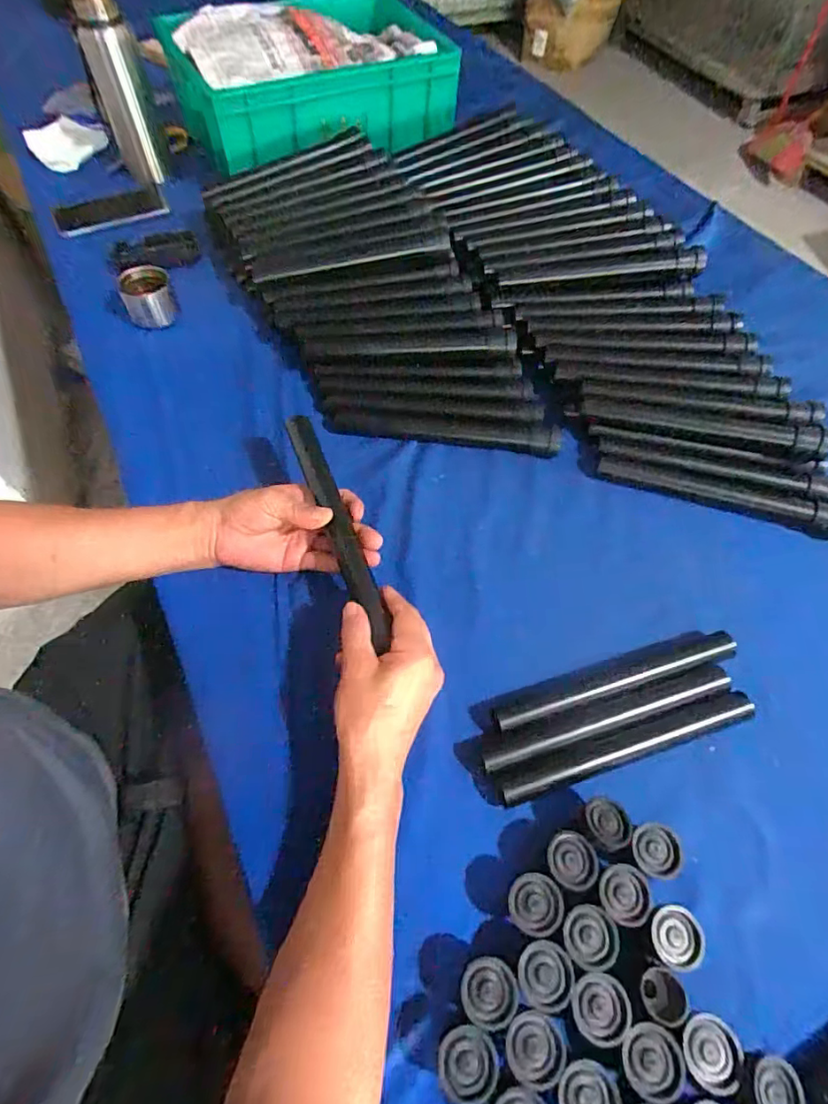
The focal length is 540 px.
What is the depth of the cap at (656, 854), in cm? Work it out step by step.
Opposite edges: (655, 823), (655, 878)
Real size ~ 4.0 cm
Apparent size = 878 - 823 = 55 px
Depth = focal length * real size / apparent size = 540 * 4.0 / 55 = 39.3 cm
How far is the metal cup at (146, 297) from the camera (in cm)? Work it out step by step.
Opposite edges: (147, 265), (147, 330)
Real size ~ 8.0 cm
Apparent size = 330 - 265 = 65 px
Depth = focal length * real size / apparent size = 540 * 8.0 / 65 = 66.5 cm
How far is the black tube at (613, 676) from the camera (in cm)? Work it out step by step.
Opposite edges: (491, 717), (731, 636)
Real size ~ 21.6 cm
Apparent size = sqrt((731 - 491)**2 + (717 - 636)**2) = 253 px
Depth = focal length * real size / apparent size = 540 * 21.6 / 253 = 46.1 cm
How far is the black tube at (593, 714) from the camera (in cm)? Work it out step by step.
Opposite edges: (481, 760), (725, 672)
Real size ~ 21.5 cm
Apparent size = sqrt((725 - 481)**2 + (760 - 672)**2) = 259 px
Depth = focal length * real size / apparent size = 540 * 21.5 / 259 = 44.8 cm
